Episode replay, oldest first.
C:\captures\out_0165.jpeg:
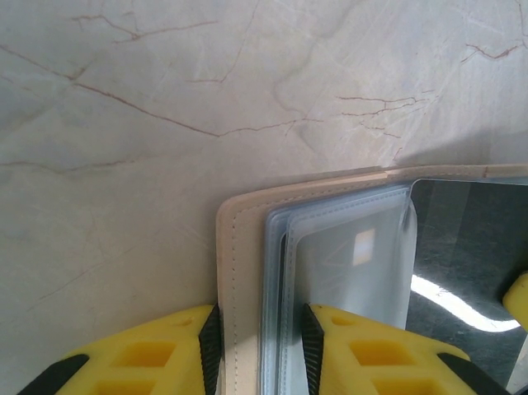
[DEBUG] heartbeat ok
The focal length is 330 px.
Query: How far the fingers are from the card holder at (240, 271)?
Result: Around 1.8 cm
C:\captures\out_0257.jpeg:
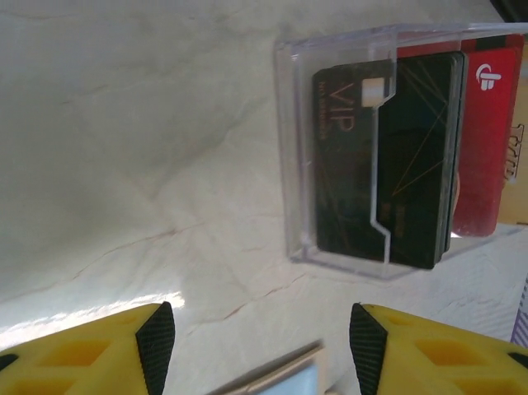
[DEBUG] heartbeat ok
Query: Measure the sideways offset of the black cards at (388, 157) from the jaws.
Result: 5.3 cm right
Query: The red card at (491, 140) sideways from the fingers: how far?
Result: 10.3 cm right
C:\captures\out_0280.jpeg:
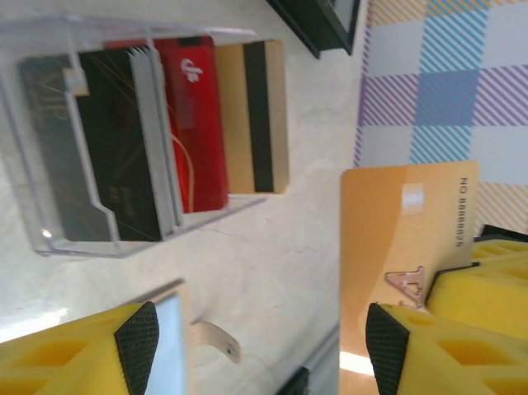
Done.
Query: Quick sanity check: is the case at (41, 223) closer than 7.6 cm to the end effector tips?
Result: No
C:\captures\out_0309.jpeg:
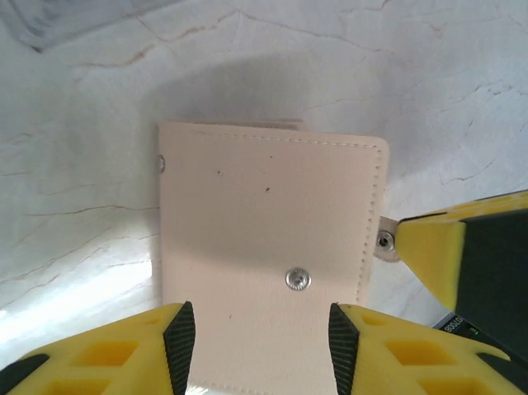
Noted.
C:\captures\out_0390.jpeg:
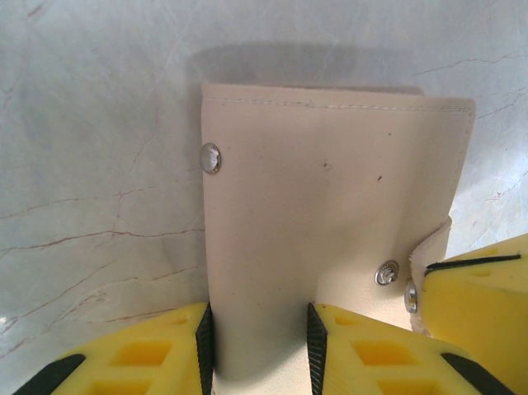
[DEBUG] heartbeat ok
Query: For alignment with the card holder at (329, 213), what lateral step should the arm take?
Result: 1.6 cm right
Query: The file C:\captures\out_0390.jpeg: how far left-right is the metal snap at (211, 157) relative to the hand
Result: 1.1 cm left
